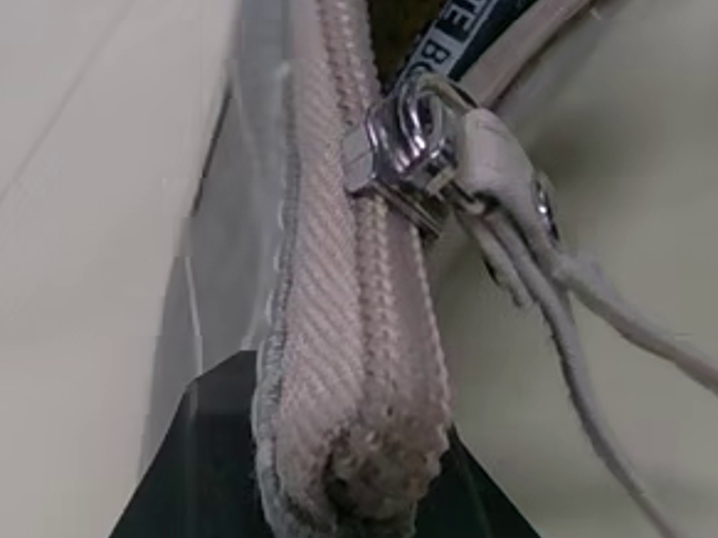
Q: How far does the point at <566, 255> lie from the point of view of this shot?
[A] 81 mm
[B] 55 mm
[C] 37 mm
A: A
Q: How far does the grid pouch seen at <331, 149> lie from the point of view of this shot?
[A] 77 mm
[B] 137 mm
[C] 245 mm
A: A
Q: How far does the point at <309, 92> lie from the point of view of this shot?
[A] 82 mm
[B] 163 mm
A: A
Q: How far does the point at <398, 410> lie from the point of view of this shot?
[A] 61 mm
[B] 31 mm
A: A
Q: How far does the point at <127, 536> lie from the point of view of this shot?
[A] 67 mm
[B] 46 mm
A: A
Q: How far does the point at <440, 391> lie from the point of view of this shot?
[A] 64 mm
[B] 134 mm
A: A
